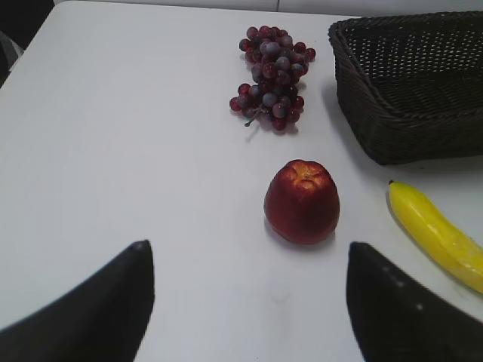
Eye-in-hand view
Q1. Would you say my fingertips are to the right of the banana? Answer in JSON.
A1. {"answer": false}

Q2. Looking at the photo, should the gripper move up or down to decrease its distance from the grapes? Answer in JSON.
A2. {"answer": "up"}

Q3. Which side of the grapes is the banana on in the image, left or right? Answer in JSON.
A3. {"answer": "right"}

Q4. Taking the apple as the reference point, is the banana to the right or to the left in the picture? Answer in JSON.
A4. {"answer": "right"}

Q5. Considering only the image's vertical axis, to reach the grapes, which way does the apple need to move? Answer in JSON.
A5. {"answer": "up"}

